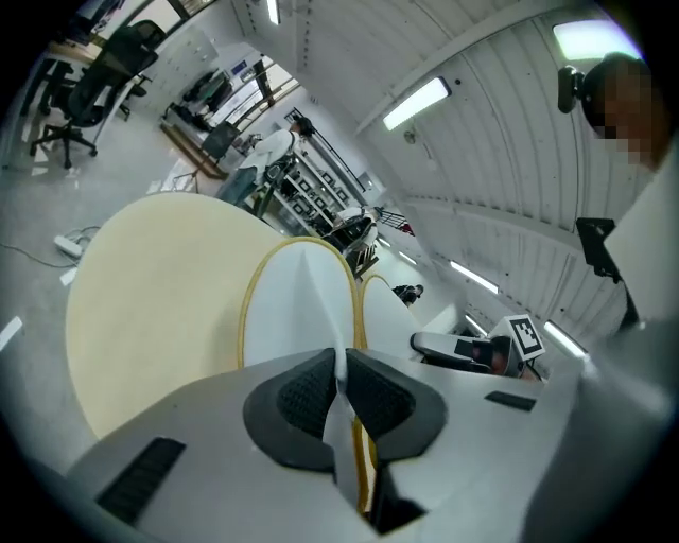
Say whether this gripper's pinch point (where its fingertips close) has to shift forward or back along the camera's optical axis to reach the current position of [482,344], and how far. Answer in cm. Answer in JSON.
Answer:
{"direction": "forward", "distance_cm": 3.2}

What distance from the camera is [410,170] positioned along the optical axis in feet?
9.234

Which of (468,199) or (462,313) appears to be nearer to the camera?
(468,199)

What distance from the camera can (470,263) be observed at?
10.417 feet

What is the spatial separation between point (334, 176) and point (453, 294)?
4.871 meters

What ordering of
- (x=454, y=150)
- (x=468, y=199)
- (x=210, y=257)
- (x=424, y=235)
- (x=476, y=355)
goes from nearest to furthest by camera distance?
(x=476, y=355)
(x=210, y=257)
(x=454, y=150)
(x=468, y=199)
(x=424, y=235)

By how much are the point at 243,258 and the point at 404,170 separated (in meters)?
3.684

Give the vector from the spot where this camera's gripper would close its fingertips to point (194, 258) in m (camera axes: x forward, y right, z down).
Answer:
(0.143, -0.298, -0.074)

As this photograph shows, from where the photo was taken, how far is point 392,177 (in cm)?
347.2

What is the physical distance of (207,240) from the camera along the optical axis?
1.049 ft

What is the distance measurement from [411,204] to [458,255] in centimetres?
176.0

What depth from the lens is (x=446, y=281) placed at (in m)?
4.868

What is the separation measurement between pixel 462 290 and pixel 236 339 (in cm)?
584.0

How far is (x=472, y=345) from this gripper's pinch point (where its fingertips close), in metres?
0.157

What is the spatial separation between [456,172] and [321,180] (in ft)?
7.605

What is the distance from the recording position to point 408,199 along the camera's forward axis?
139.05 inches

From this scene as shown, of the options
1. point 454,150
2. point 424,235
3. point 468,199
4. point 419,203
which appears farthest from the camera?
point 424,235

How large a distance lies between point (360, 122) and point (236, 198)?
3.110 meters

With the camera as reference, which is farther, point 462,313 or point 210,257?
point 462,313

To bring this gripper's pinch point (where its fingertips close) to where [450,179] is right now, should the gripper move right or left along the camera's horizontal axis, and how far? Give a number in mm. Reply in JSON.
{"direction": "right", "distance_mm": 1752}

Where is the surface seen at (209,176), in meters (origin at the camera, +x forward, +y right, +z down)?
(2.158, -2.351, -1.652)

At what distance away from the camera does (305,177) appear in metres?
2.808

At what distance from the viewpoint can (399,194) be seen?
365.2 cm

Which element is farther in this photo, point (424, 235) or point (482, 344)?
point (424, 235)

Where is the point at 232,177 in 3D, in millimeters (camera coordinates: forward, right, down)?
(1403, -1165, -985)

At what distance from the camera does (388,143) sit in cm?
265.5

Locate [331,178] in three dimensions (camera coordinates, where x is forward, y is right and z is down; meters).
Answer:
(2.927, -0.183, -1.781)
